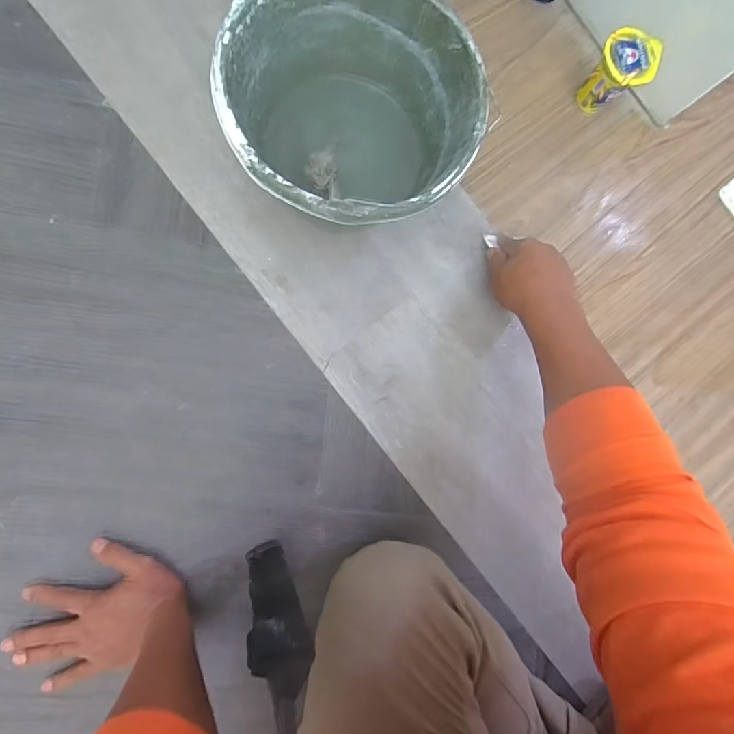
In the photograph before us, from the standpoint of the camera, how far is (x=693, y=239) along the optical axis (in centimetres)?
62.6

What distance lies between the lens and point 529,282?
464 mm

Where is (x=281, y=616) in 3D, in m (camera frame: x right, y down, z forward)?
(-0.064, 0.187, 0.326)

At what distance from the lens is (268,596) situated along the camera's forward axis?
13.83 inches

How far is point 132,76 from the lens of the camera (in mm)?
520

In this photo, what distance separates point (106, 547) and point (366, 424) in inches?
12.52

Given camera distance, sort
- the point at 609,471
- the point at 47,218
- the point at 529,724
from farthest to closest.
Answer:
1. the point at 47,218
2. the point at 529,724
3. the point at 609,471

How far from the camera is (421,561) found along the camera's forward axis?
433mm

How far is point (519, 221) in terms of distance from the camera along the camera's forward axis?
1.945 ft

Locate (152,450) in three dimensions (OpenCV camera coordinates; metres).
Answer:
(-0.245, 0.095, 0.497)

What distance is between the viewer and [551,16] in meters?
0.614

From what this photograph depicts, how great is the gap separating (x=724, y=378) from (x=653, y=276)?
178 mm

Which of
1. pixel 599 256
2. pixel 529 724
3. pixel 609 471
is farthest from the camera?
pixel 599 256

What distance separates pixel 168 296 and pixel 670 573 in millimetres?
535

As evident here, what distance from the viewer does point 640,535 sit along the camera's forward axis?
0.301 meters

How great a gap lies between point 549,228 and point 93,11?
0.627 metres

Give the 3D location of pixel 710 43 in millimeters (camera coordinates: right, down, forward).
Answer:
(414, -390, 524)

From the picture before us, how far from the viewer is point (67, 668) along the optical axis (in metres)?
0.459

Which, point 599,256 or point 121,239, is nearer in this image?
point 121,239

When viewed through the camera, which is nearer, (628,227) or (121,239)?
(121,239)

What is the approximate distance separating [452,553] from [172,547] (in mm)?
335

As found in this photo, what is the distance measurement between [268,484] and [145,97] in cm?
48.9

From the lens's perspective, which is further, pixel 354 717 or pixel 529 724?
pixel 529 724
